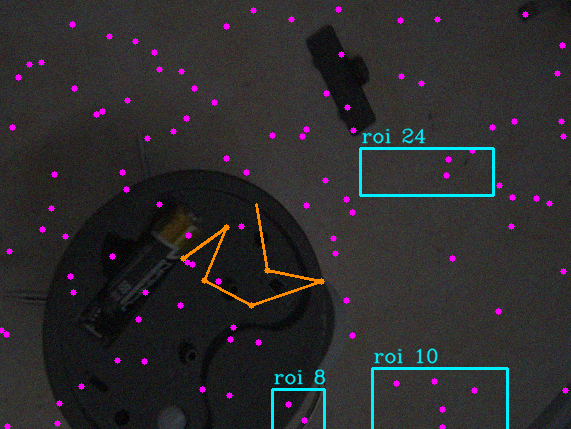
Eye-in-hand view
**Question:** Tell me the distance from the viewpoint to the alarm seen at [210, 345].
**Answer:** 7.0 inches

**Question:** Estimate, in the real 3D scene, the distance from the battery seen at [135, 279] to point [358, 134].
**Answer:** 6.0 inches

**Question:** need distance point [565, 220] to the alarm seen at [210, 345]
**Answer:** 10.4 inches

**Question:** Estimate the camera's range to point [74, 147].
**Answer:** 7.5 inches

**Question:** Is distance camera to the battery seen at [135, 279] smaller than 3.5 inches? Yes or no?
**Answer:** no

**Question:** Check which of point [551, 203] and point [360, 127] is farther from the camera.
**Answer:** point [551, 203]

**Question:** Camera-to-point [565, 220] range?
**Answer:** 13.5 inches

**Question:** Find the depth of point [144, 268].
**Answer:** 6.2 inches

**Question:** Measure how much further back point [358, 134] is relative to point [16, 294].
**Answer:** 3.2 inches

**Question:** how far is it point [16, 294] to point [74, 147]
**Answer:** 2.7 inches

